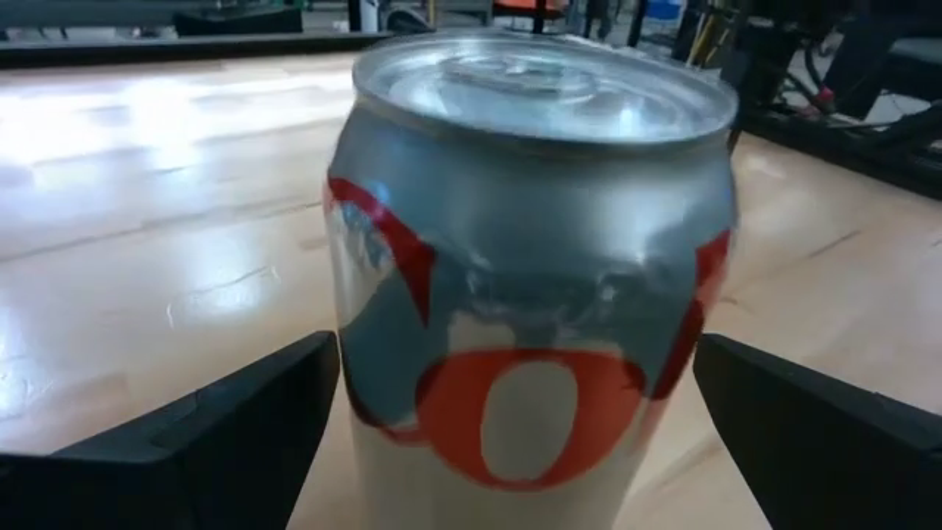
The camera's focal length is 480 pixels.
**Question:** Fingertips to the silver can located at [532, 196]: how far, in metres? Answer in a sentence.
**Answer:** The Euclidean distance from the gripper fingertips to the silver can located at [532, 196] is 0.053 m.

